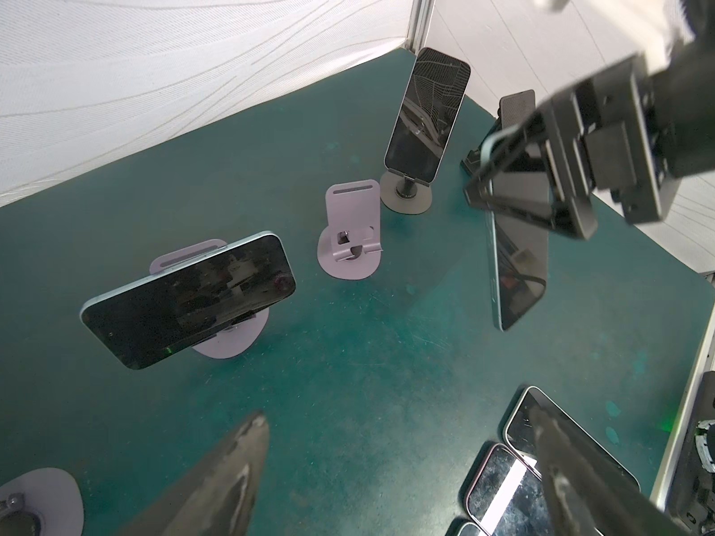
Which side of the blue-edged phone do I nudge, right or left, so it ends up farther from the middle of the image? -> left
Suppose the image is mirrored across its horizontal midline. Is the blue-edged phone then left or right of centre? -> right
